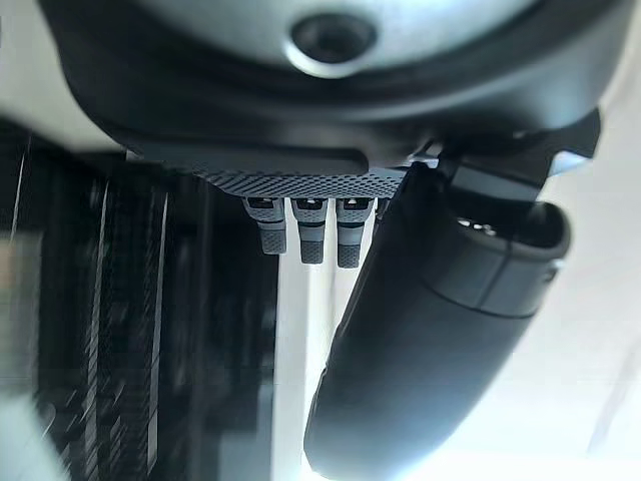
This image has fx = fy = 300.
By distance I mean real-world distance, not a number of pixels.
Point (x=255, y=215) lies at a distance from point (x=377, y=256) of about 0.085 metres.
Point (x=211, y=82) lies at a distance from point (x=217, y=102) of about 0.003 metres.
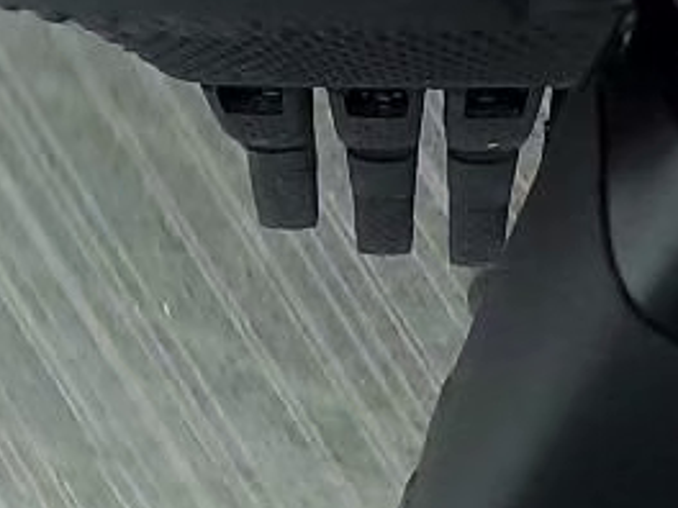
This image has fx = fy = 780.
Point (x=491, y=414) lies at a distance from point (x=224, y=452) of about 0.563 metres.
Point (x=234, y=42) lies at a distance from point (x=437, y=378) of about 0.517 metres.
